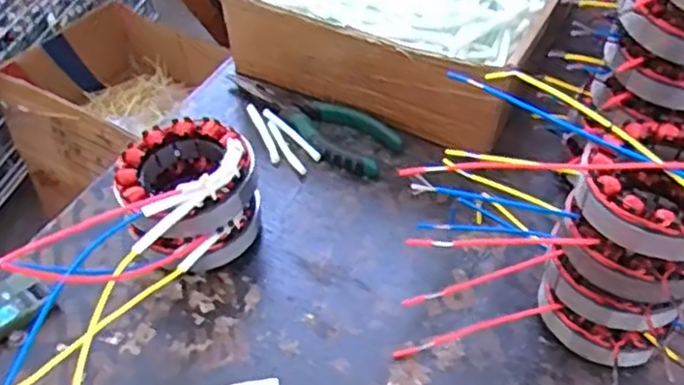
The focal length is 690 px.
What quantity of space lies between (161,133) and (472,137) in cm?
22.9

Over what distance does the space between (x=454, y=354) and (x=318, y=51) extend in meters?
0.264

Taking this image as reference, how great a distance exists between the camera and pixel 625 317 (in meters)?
0.383

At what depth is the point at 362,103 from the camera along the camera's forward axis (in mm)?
549

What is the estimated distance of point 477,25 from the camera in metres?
0.534

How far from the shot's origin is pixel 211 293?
0.455 metres

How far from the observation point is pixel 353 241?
0.488m

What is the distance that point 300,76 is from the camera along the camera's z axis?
0.571 meters

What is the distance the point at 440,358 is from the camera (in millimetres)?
419

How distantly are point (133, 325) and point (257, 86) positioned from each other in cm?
22.7

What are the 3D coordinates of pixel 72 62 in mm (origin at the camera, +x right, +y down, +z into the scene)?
(-412, -196, 1113)

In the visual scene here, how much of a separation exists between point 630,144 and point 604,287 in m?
0.082

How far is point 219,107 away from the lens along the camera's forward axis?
57.7cm

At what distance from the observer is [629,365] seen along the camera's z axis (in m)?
0.407

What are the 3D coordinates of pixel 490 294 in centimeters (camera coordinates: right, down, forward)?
(10.1, 7.0, 45.5)

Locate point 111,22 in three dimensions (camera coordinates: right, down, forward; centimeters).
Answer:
(-35.3, -25.9, 112.3)

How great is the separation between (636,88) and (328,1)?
0.799 ft
